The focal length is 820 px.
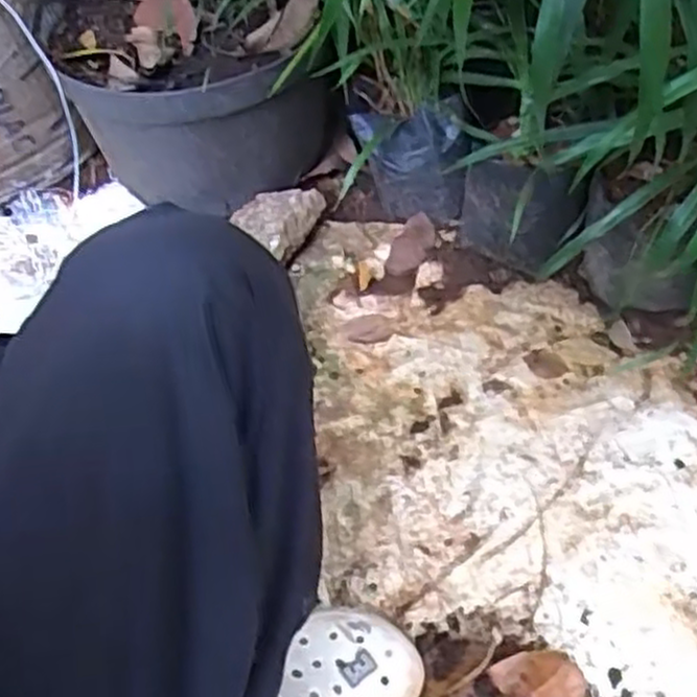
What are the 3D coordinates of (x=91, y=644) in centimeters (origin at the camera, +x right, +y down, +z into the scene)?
(-11.6, 13.2, 38.7)

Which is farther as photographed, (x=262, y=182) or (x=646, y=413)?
(x=262, y=182)

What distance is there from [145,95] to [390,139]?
0.873ft

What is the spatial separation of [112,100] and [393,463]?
44.0 cm

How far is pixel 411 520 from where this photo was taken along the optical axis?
29.41 inches

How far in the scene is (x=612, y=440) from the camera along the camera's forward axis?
0.764 metres

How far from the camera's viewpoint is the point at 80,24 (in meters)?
0.900

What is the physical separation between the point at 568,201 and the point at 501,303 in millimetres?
131

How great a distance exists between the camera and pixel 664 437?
760 mm

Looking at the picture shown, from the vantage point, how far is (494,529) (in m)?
0.738

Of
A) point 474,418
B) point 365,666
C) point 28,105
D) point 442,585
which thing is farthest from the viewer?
point 28,105

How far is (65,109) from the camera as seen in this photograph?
90.6cm

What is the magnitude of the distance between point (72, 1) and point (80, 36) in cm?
6.4

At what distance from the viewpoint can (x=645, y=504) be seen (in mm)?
731

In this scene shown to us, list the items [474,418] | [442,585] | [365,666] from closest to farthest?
[365,666] < [442,585] < [474,418]

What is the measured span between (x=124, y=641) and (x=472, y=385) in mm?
490

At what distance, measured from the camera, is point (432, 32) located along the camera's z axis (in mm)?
802

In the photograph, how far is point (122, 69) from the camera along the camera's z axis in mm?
836

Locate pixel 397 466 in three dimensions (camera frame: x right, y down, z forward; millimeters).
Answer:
(45, 107, 773)

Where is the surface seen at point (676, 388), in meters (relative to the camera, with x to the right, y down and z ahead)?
(0.311, 0.036, 0.786)

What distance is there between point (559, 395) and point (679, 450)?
116 millimetres

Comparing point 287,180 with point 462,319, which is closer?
point 462,319
